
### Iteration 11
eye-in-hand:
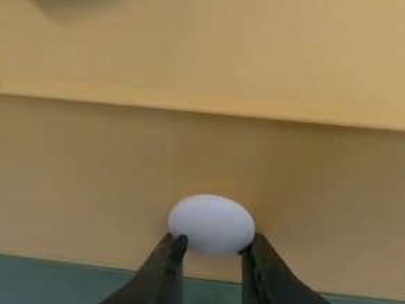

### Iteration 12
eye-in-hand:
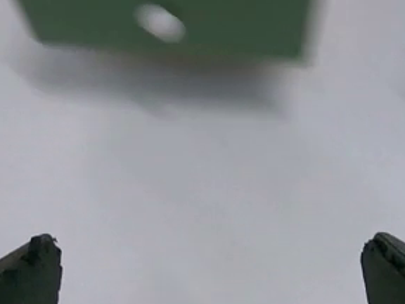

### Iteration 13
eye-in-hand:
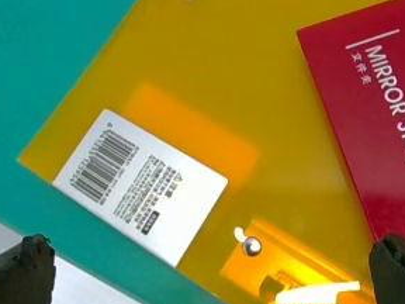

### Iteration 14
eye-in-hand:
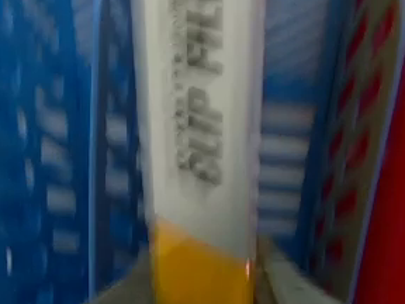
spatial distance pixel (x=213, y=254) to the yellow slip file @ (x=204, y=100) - 3 cm
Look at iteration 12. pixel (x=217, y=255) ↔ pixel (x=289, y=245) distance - 5 cm
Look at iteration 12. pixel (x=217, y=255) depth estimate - 35 cm
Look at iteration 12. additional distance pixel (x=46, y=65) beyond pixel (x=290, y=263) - 11 cm
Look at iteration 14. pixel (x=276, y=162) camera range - 33 cm
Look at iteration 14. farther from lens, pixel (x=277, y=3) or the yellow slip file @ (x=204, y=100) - pixel (x=277, y=3)
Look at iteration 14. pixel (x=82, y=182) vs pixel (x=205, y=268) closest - pixel (x=205, y=268)
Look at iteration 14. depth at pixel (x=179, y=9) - 8 cm
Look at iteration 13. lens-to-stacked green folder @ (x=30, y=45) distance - 29 cm
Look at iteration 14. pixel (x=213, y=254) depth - 9 cm
